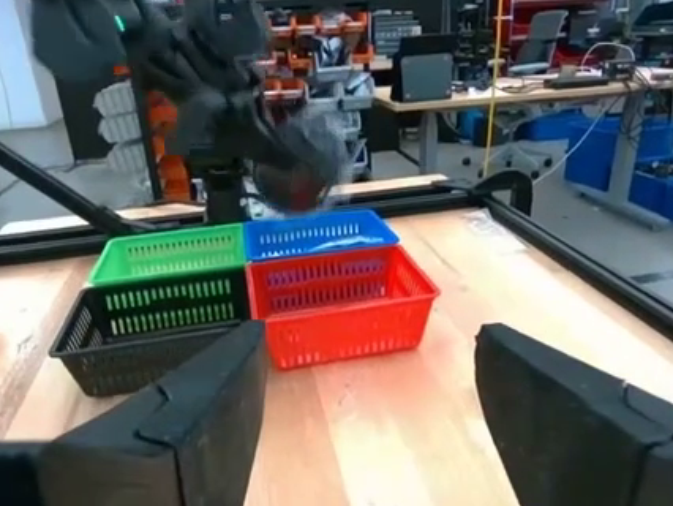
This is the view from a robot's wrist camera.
How much more forward travel do the fingers need to be level with the blue tray at [324, 233]? (in cm) Number only. 43.3
How distant is the red tray at [345, 315] from the gripper fingertips? (in cm) Number only. 29.0
By how much, and which way, is the blue tray at [324, 233] off to the side of the gripper? (in cm) Number only. Positive means right. -0.6
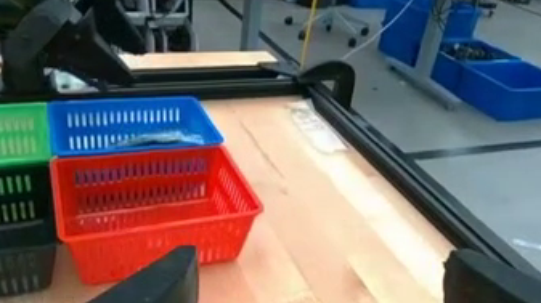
How much more forward travel do the fingers need to be level with the red tray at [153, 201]? (in cm) Number only. 34.5
By how much, and which way, is the red tray off to the side of the gripper? (in cm) Number only. Count right as positive. -11.7
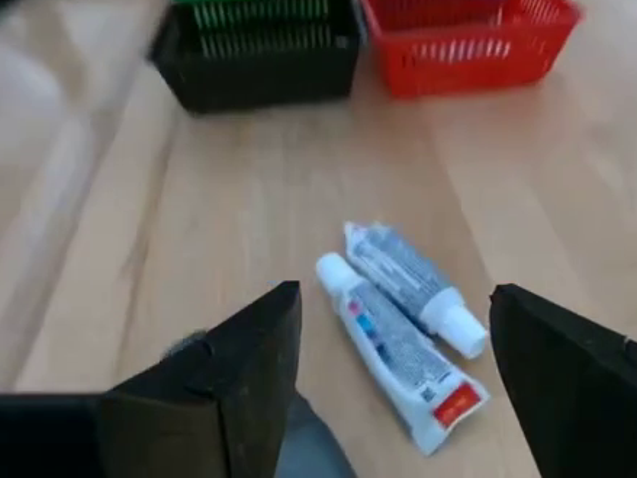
How much more forward travel do the fingers need to be level with the white tube at [437, 395]? (in cm) Number only. 5.9
By how much, and which way, is the white tube at [437, 395] off to the side of the gripper? (in cm) Number only. Positive means right. +2.6
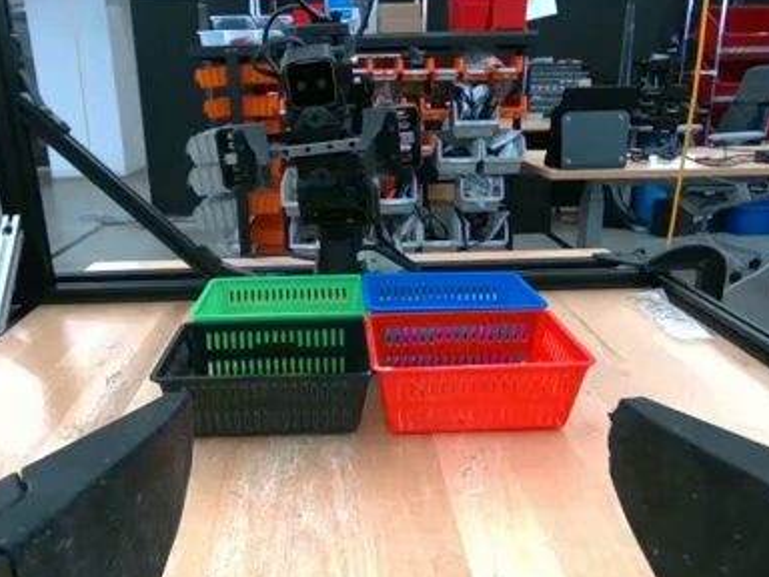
How much more forward travel do the fingers need to be level with the red tray at [479, 371]? (in cm) Number only. 29.2
By how much, and which way, is the red tray at [479, 371] off to the side of the gripper? (in cm) Number only. Use signs: + is right. +8.4
